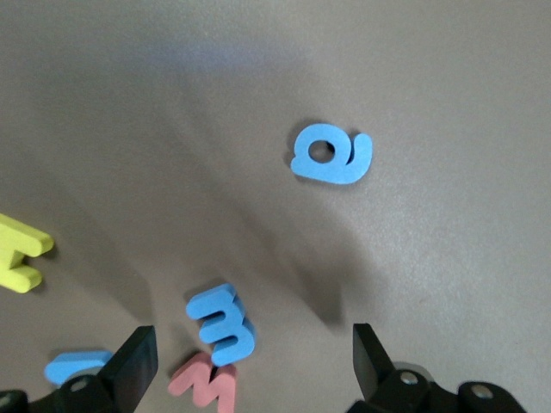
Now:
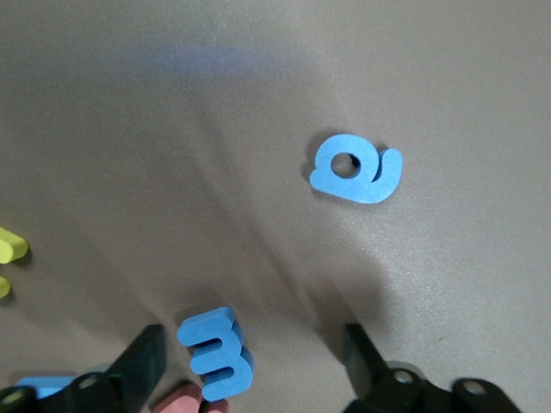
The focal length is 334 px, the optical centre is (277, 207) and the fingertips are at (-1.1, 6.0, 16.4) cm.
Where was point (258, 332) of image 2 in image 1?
[257, 304]
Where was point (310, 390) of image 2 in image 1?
[307, 354]
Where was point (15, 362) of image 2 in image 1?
[51, 341]
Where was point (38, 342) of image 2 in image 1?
[69, 323]
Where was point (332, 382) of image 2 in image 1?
[326, 345]
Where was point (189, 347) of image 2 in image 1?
[198, 319]
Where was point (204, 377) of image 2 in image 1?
[213, 345]
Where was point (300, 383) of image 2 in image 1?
[298, 348]
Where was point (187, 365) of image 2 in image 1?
[197, 336]
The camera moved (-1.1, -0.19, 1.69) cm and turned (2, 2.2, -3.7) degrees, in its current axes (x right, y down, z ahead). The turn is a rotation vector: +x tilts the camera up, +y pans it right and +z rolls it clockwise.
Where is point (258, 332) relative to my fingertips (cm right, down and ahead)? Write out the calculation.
Same point in image 1: (257, 304)
Lens distortion: small
Corrected for the turn = (257, 304) rotated by (-2, -2.2, 3.7) degrees = (237, 315)
Parallax in x = 237 − 258 = -21 px
Pixels from centre = 237 − 277 = -40 px
Depth = (focal length × move right − pixels from centre × move ahead) / parallax = (334 × (-1.1) − (-40) × 1.69) / (-21) = (-367.4 − (-67.6)) / (-21) = -299.8 / (-21) = 14.3 cm
Right of the camera = (x − centre x) × depth / focal length = (258 − 277) × 14.3 / 334 = -0.8 cm
Down from the camera = (y − centre y) × depth / focal length = (332 − 207) × 14.3 / 334 = 5.4 cm
Offset = (right, down, depth) − fingertips = (-0.8, 5.4, 14.3) − (-1.1, 6.0, 16.4) = (0.3, -0.6, -2.1) cm
Between the fingers? yes
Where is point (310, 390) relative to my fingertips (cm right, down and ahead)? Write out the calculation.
Same point in image 1: (307, 354)
Lens distortion: small
Corrected for the turn = (307, 354) rotated by (-2, -2.2, 3.7) degrees = (284, 369)
Parallax in x = 284 − 310 = -26 px
Pixels from centre = 284 − 277 = 7 px
Depth = (focal length × move right − pixels from centre × move ahead) / parallax = (334 × (-1.1) − 7 × 1.69) / (-26) = (-367.4 − 11.83) / (-26) = -379.23 / (-26) = 14.6 cm
Right of the camera = (x − centre x) × depth / focal length = (310 − 277) × 14.6 / 334 = 1.4 cm
Down from the camera = (y − centre y) × depth / focal length = (390 − 207) × 14.6 / 334 = 8.0 cm
Offset = (right, down, depth) − fingertips = (1.4, 8.0, 14.6) − (-1.1, 6.0, 16.4) = (2.5, 2.0, -1.8) cm
Between the fingers? no
